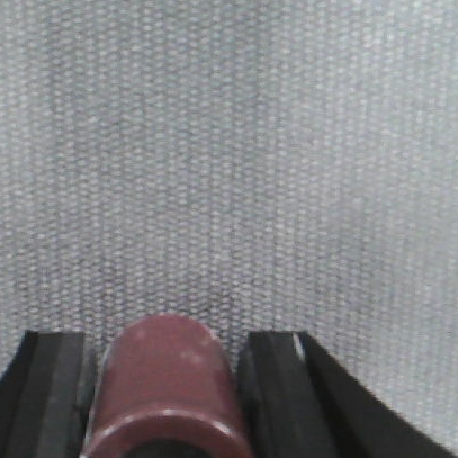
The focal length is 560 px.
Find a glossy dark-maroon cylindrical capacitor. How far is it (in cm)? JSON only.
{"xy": [167, 448], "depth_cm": 8.4}
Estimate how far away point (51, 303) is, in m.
0.133
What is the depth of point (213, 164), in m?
0.128
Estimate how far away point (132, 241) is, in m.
0.131
